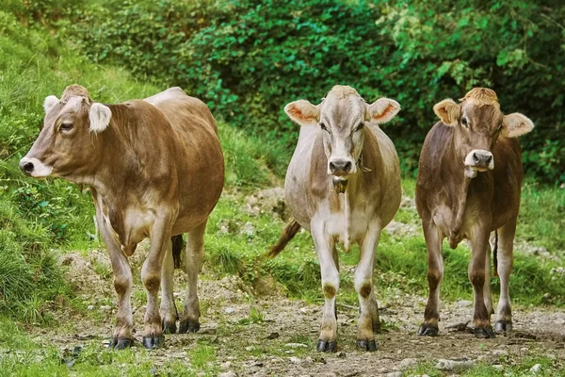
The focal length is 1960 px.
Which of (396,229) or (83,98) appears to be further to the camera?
(396,229)

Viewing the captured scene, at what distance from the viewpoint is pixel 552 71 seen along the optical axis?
110 ft

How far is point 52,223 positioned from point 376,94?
13.6 meters

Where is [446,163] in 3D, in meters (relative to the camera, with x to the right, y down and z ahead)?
(1.58, -0.24, 18.84)

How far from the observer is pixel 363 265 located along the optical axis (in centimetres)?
1666

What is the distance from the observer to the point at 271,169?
96.9 ft

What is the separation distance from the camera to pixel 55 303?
19.0 metres

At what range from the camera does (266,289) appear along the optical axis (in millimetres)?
22531

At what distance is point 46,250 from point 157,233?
397cm

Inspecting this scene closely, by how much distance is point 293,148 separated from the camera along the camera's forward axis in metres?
33.0

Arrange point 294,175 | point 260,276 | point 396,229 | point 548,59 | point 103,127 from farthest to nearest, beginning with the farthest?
1. point 548,59
2. point 396,229
3. point 260,276
4. point 294,175
5. point 103,127

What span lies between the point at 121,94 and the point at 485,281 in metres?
9.41

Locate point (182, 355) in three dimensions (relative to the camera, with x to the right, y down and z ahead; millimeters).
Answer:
(-769, 1281, 15008)

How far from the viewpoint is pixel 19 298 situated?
18.4 metres

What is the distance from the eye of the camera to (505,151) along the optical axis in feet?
65.1

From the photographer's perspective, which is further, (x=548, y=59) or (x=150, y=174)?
(x=548, y=59)

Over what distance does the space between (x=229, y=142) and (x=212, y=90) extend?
5135 millimetres

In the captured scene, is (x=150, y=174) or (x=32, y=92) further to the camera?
(x=32, y=92)

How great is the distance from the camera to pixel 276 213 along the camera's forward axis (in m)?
26.8

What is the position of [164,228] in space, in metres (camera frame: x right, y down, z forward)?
(-0.98, 0.33, 16.30)

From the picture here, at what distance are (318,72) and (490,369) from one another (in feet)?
67.2

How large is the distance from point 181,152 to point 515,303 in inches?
327

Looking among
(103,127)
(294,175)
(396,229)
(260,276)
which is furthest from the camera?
(396,229)
